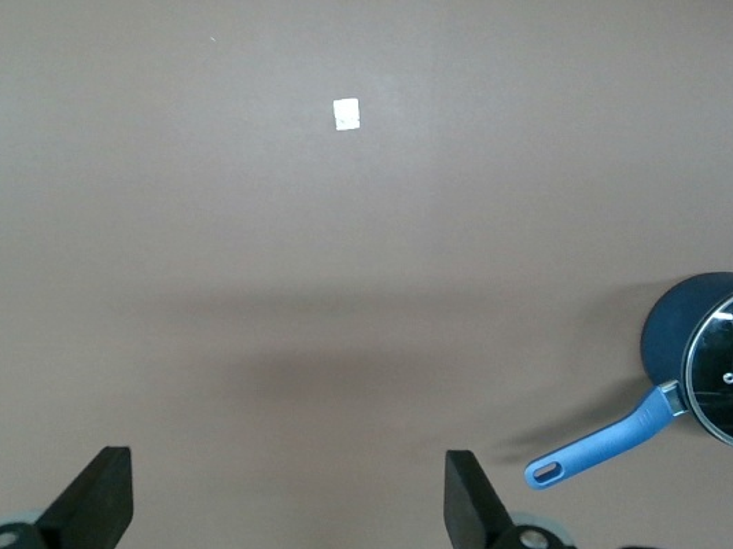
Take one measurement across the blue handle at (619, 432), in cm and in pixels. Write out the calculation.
Physical span ≈ 16.0 cm
Edges: (531, 485), (670, 402)
Span in the image = √((670 − 531)² + (485 − 402)²) = 162 px
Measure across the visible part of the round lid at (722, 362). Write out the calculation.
Physical span ≈ 12.7 cm
Edges: (722, 305), (722, 438)
Span in the image = 438 − 305 = 133 px
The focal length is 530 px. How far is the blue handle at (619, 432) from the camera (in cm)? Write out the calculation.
Depth = focal length × physical span ÷ span in the image = 530 × 16.0 ÷ 162 = 52.3 cm
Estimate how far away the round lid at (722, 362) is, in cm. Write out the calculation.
Depth = focal length × physical span ÷ span in the image = 530 × 12.7 ÷ 133 = 50.6 cm
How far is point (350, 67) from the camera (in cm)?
55.5
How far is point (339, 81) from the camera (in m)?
0.557
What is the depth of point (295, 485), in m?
0.619
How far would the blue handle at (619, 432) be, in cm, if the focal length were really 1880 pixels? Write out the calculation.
Depth = focal length × physical span ÷ span in the image = 1880 × 16.0 ÷ 162 = 185.7 cm
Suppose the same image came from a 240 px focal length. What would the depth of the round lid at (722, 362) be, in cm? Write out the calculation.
Depth = focal length × physical span ÷ span in the image = 240 × 12.7 ÷ 133 = 22.9 cm
